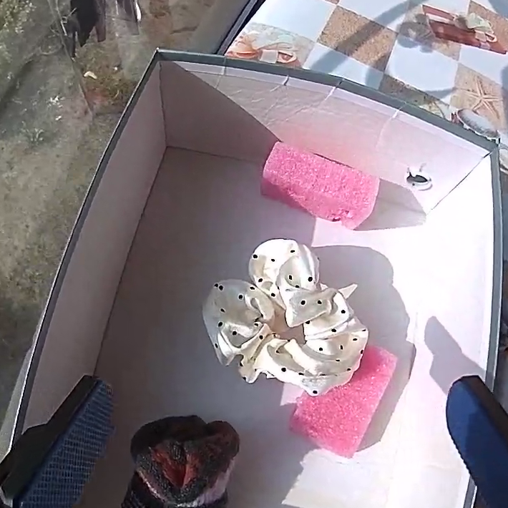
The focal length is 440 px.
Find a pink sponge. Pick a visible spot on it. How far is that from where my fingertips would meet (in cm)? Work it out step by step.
Where the fingertips would meet: pixel (278, 375), depth ≈ 13.1 cm
Pink sponge: pixel (304, 181), depth ≈ 26.3 cm
Ahead = object depth − fingertip depth = 26.3 − 13.1 = 13.2 cm
Right of the fingertips ≈ 1.5 cm
Down from the fingertips ≈ -8.3 cm
Total distance = √(ahead² + right² + down²) = √(13.2² + 1.5² + (-8.3)²) = 15.7 cm
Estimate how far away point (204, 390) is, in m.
0.258
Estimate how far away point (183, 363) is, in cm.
26.1
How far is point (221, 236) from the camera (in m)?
0.289
